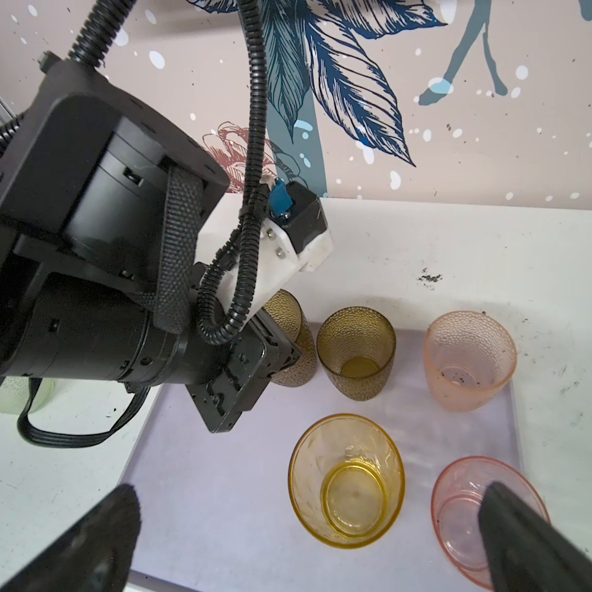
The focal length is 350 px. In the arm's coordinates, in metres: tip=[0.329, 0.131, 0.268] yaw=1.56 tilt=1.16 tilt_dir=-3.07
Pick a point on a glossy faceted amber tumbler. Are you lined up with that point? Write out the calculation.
Glossy faceted amber tumbler: at (347, 480)
Spot straight below the gripper: (364, 568)
Gap right in the picture ≈ -0.009 m
Gap up in the picture ≈ 0.064 m
Picture right, in the arm's axes = (cos(yaw), sin(yaw)) = (cos(1.56), sin(1.56)) = (0.011, 1.000)
Picture up, in the arm's axes = (-sin(yaw), cos(yaw)) = (-1.000, 0.011)
Move = gap right * picture right + gap up * picture up = -0.009 * (0.011, 1.000) + 0.064 * (-1.000, 0.011) = (-0.064, -0.008) m
Target = tip + move = (0.329, 0.131) + (-0.064, -0.008) = (0.265, 0.123) m
Distance to move = sqrt((-0.064)^2 + (-0.008)^2) = 0.064 m
Lined up (within 0.02 m)? 0.064 >= 0.02, so no
